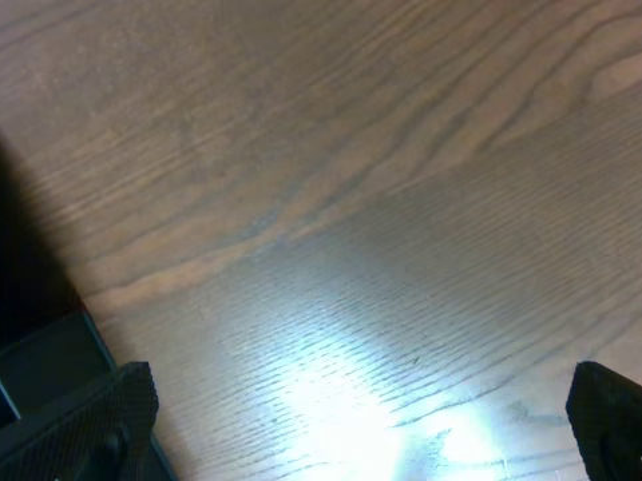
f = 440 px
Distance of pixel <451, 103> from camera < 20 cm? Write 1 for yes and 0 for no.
0

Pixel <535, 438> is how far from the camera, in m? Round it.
0.32 m

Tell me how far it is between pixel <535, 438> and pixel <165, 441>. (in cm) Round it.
29 cm

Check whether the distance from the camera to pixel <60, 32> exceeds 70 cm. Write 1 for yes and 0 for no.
0

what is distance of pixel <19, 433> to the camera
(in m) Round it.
0.07 m

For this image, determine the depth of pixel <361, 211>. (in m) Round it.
0.30 m

